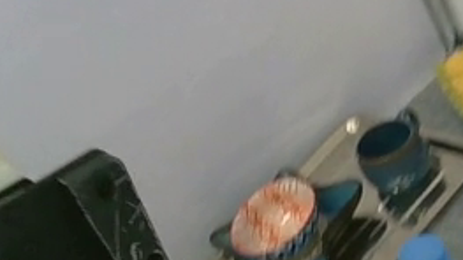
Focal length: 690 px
**Question:** To photograph it on a seamless paper sweep, which of the dark blue cup or the blue cap at (423, 255) would need the shorter sheet?
**Answer:** the blue cap

**Question:** Would the lens need a longer focus distance for the blue cap at (423, 255) than for the dark blue cup?
**Answer:** no

**Question:** If the length of the dark blue cup is found by multiplying the length of the blue cap at (423, 255) by some factor, would a factor smaller than 1 be wrong?
**Answer:** yes

